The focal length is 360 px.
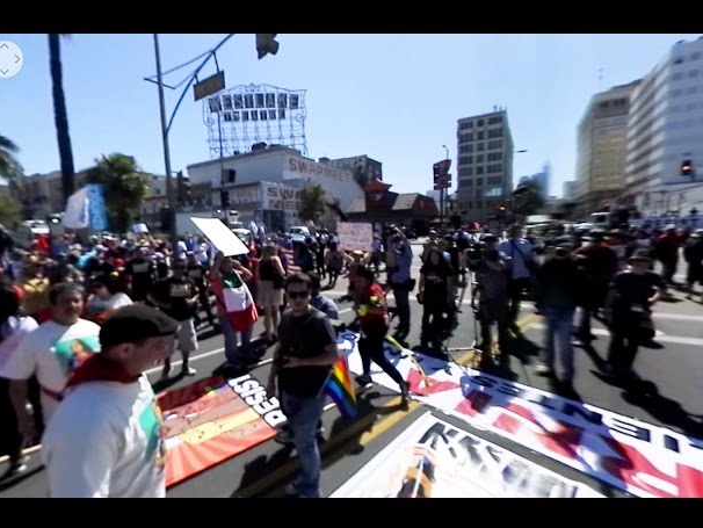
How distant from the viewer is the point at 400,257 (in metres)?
7.67

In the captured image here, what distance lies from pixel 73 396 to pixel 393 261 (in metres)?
6.74

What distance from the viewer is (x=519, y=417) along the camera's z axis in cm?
412

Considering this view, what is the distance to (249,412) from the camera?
4.45 m

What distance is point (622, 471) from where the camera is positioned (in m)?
3.20

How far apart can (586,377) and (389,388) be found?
2.81m

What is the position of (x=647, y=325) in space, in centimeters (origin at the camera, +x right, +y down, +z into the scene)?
(411, 85, 501)

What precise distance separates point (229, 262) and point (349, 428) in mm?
3314

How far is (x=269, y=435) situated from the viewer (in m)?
3.95

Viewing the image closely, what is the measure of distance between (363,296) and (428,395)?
5.10 ft

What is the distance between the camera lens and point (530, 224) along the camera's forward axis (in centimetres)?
3403

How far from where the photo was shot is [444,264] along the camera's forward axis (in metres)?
6.77

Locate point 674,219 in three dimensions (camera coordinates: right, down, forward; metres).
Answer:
(23.02, -3.15, 25.80)

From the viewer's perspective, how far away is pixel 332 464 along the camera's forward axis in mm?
3440

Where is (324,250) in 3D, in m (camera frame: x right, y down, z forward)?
(-1.15, -0.59, 15.27)

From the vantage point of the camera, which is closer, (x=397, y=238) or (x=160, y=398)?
(x=160, y=398)

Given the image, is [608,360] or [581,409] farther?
[608,360]

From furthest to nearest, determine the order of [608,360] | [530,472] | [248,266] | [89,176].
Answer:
1. [89,176]
2. [248,266]
3. [608,360]
4. [530,472]

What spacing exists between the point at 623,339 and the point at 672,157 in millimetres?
90256

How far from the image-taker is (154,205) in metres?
54.3

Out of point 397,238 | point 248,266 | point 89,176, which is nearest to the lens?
point 397,238

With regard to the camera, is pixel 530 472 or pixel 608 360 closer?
pixel 530 472

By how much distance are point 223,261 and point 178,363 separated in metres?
1.99
